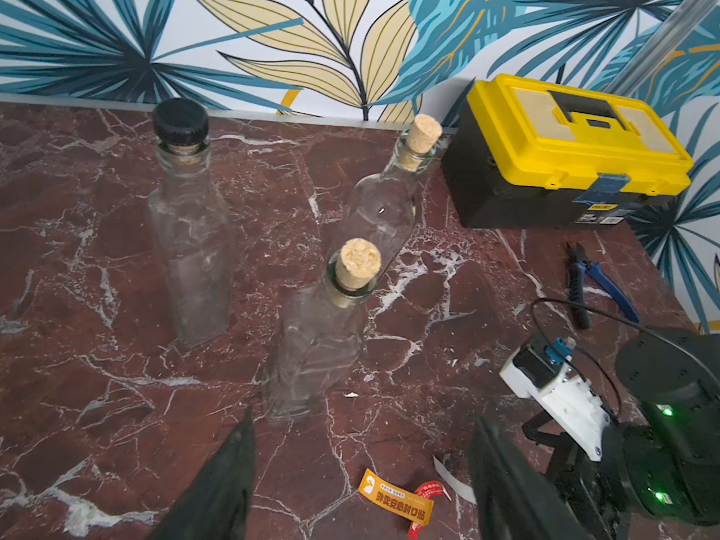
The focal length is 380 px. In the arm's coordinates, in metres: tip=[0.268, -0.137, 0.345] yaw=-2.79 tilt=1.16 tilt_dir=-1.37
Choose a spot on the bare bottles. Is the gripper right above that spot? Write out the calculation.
Bare bottles: pixel (186, 231)
Where the gripper would land: (238, 507)
Offset right in the picture ~ -0.080 m
Offset up in the picture ~ 0.134 m
Picture right, in the arm's axes = (cos(yaw), sin(yaw)) = (cos(-2.79), sin(-2.79)) = (-0.939, -0.344)
Picture up, in the arm's axes = (-sin(yaw), cos(yaw)) = (0.344, -0.939)
Move = offset right * picture right + offset up * picture up = -0.080 * (-0.939, -0.344) + 0.134 * (0.344, -0.939) = (0.121, -0.098) m
New position = tip + move = (0.268, -0.137) + (0.121, -0.098) = (0.389, -0.235) m
Length of the move = sqrt(0.121**2 + (-0.098)**2) = 0.156 m
Lined up (within 0.02 m)? 0.156 >= 0.02, so no
